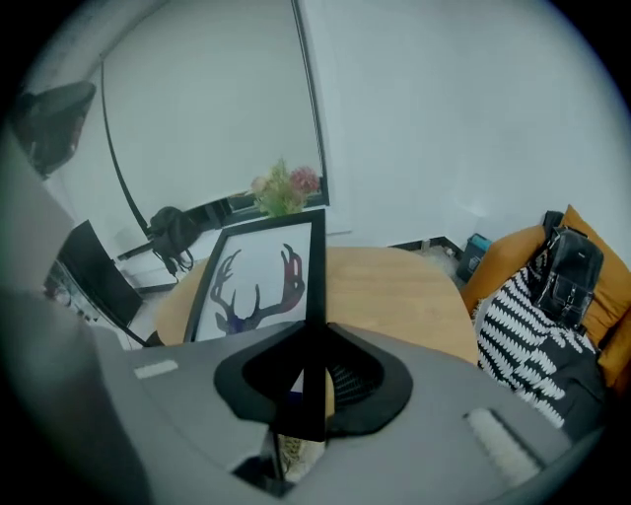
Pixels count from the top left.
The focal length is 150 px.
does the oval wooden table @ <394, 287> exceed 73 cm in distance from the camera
no
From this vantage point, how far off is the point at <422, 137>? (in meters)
About 0.657 m from the camera.
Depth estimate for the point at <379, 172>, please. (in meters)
0.790 m or so.
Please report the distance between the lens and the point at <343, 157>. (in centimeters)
Looks like 73.4 cm.
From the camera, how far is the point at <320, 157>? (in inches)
Estimated at 35.3 in.
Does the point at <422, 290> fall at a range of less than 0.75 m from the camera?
yes
